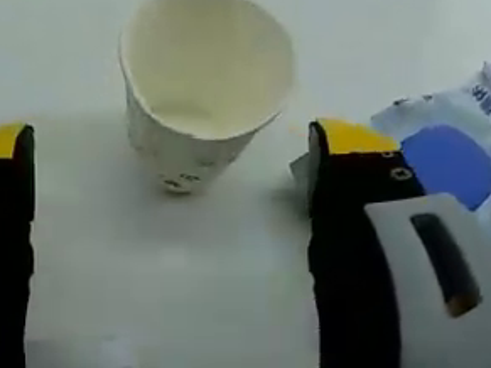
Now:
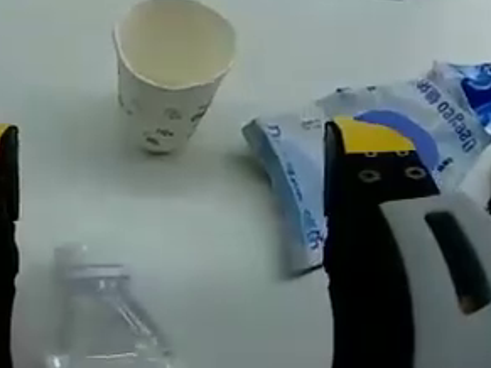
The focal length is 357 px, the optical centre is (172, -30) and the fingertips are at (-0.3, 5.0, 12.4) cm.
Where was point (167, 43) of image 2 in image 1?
[190, 52]
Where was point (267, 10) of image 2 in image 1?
out of view
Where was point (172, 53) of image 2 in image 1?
[199, 67]
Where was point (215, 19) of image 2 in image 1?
[256, 21]
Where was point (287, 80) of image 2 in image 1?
[330, 83]
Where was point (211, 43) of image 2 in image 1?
[255, 53]
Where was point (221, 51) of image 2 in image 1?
[274, 64]
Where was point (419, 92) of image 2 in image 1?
[474, 100]
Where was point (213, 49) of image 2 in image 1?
[258, 62]
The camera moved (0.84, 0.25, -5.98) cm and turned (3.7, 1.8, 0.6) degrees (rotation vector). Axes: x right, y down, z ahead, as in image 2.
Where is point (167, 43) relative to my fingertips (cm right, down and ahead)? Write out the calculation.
Match in image 1: (190, 52)
Lens distortion: small
With the camera's turn undone = (190, 52) rotated by (-3.7, -1.8, -0.6) degrees = (180, 76)
Shift in y = 76 − 43 = 33 px
Pixels from centre = 76 − (-30) = 106 px
Depth = (focal length × move down − pixels from centre × move ahead) ÷ shift = (357 × 0.25 − 106 × (-5.98)) ÷ 33 = (89.25 − (-633.88)) ÷ 33 = 723.13 ÷ 33 = 21.9 cm
Right of the camera = (x − centre x) × depth ÷ focal length = (167 − 172) × 21.9 ÷ 357 = -0.3 cm
Down from the camera = (y − centre y) × depth ÷ focal length = (43 − (-30)) × 21.9 ÷ 357 = 4.5 cm
From the fingertips = (right, down, depth) − fingertips = (-0.3, 4.5, 21.9) − (-0.3, 5.0, 12.4) = (0.0, -0.5, 9.5) cm
If I closed now, would that point be between the fingertips? no
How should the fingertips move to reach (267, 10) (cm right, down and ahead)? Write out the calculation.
Match in image 1: out of view, so can't triangulate
Depth by eye ≈ 36.3 cm
Right of the camera ≈ 9.9 cm
Down from the camera ≈ 4.2 cm
From the fingertips = (right, down, depth) − fingertips = (9.9, 4.2, 36.3) − (-0.3, 5.0, 12.4) = (10.2, -0.8, 23.9) cm
If I closed now, would that point be between the fingertips? no
